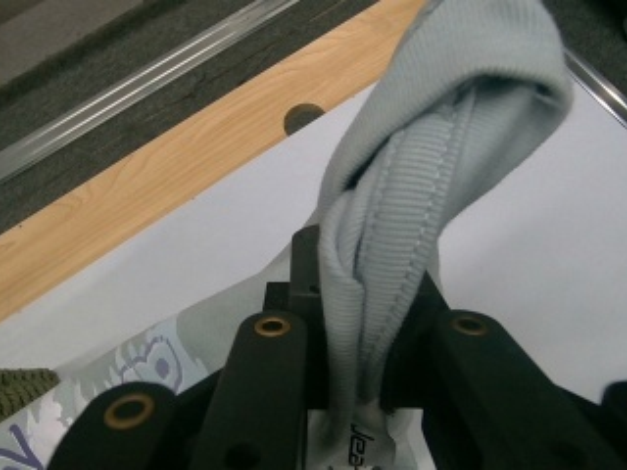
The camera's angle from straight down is 16 deg.
